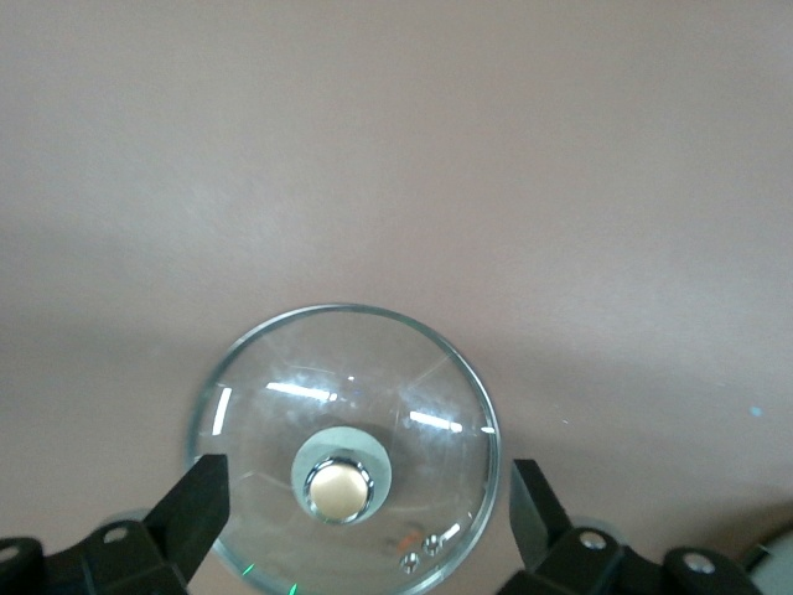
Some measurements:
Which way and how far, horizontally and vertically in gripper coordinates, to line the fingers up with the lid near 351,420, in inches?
1.1 to the left, then 1.8 down

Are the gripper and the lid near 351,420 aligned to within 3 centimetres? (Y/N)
N

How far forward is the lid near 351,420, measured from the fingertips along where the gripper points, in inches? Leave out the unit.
8.0

